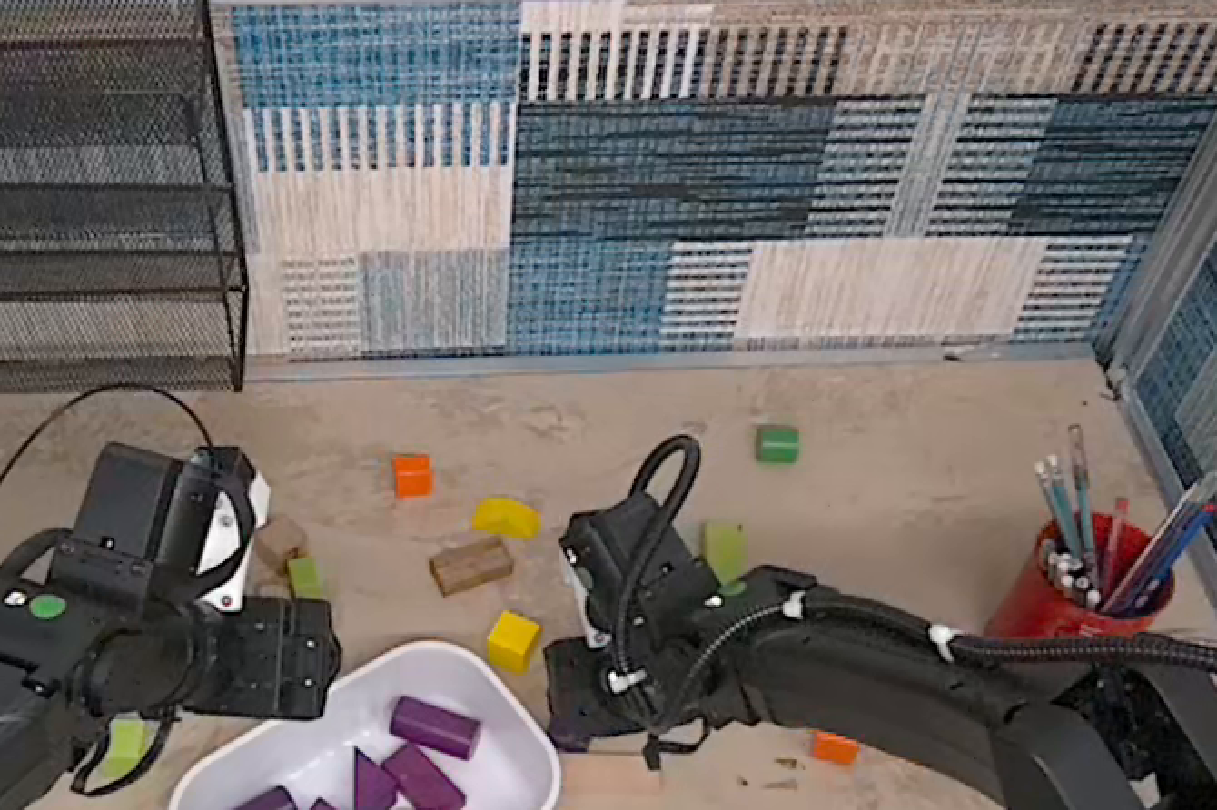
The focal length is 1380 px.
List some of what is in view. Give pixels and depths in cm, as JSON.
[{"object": "dark wood grain block", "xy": [484, 560], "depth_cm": 108.9}, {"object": "red pencil bucket", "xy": [1098, 578], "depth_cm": 98.4}]
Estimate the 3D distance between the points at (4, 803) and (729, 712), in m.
0.372
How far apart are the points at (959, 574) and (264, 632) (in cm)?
63.9
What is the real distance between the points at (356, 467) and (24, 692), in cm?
62.4
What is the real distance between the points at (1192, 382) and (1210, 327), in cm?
5.1
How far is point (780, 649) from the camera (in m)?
0.676
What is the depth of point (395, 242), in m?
1.174
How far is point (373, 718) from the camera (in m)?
0.994
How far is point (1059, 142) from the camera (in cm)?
110.9
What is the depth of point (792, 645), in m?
0.671
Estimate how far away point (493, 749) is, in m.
0.978
